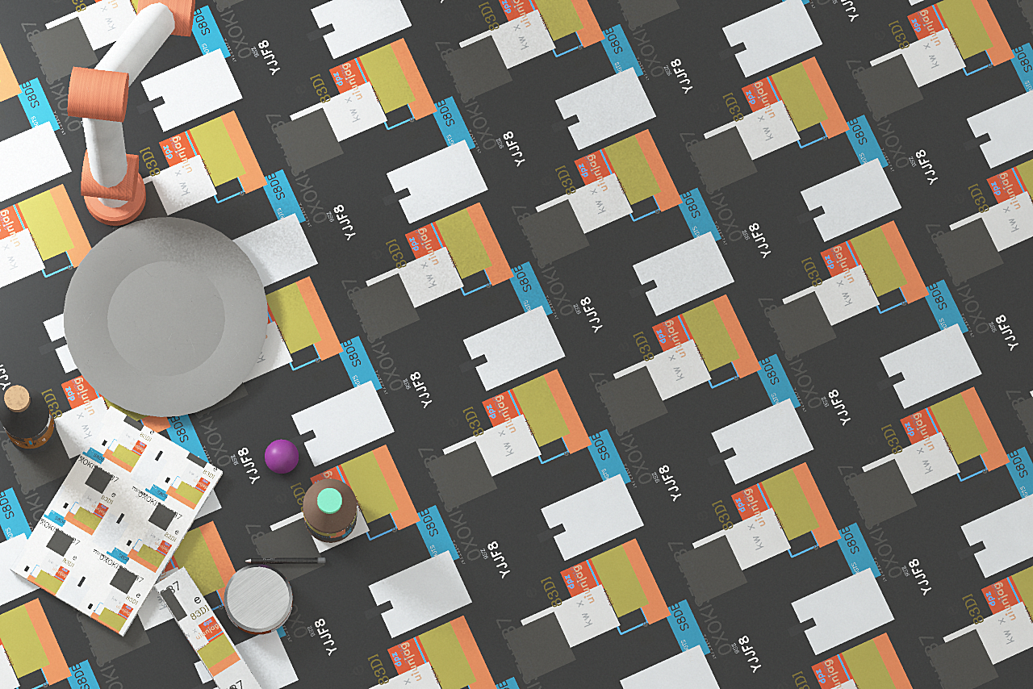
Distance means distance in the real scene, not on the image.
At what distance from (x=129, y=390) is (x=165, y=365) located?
55 millimetres

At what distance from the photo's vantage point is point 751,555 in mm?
4939

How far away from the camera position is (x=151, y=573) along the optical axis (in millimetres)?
4892

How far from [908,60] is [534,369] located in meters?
0.633

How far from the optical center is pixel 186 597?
15.948 feet

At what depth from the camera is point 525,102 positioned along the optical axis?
5.041m

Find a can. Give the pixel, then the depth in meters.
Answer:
(258, 599), 4.869 meters

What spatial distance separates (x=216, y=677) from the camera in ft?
15.891

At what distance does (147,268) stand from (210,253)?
8.2 centimetres

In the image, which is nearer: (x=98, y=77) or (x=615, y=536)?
(x=98, y=77)

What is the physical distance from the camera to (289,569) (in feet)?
16.120

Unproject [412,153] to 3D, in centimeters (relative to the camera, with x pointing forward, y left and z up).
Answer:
(502.2, 13.3, 24.4)

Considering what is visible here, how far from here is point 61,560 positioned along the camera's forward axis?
16.045 ft

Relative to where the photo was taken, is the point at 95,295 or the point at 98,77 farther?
the point at 95,295

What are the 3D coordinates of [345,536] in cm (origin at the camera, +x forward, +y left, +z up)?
(490.2, 21.4, -23.9)

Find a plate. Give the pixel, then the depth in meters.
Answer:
(165, 316), 4.965 meters

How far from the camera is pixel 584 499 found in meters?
4.945

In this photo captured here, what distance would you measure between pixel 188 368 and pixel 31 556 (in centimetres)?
30.7

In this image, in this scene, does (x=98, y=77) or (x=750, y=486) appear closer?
(x=98, y=77)
